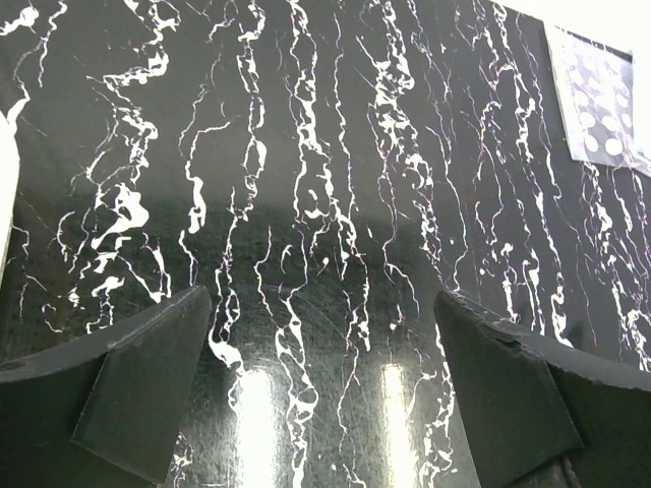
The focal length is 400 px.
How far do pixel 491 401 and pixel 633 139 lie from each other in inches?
29.25

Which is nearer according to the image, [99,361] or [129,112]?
[99,361]

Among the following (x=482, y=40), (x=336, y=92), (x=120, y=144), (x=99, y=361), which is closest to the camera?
(x=99, y=361)

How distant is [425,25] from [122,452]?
597 millimetres

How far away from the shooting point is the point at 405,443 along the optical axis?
1.154ft

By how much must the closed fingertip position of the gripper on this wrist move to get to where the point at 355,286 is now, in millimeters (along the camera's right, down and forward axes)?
(29, 17, 230)

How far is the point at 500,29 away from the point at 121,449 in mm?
712

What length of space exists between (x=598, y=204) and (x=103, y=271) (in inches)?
24.59

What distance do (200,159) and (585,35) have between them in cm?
72.5

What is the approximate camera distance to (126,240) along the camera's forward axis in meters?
0.315

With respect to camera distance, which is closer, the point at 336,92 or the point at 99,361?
the point at 99,361

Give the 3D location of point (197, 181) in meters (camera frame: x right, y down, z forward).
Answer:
(-0.115, -0.059, 0.352)

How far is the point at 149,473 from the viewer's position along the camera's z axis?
0.100m

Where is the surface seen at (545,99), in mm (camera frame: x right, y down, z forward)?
(330, -224, 592)

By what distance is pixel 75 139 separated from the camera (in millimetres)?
322

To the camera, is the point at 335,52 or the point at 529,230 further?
the point at 529,230

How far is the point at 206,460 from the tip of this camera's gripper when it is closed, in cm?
21.6

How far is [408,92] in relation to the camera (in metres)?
0.485

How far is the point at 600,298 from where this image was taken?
50.7cm

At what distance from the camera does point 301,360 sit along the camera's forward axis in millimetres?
339

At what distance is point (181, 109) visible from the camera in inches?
14.42

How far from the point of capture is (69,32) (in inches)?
13.70

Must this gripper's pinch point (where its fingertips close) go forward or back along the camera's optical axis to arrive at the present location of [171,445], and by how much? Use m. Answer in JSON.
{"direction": "back", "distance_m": 0.036}

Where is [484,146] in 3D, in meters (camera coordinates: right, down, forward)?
(0.203, -0.130, 0.508)

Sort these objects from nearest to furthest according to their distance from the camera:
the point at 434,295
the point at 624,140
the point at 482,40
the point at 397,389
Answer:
the point at 397,389 < the point at 434,295 < the point at 482,40 < the point at 624,140

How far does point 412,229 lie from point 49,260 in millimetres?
327

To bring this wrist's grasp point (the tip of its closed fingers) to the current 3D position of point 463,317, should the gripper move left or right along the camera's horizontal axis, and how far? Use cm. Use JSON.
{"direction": "right", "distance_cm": 4.4}
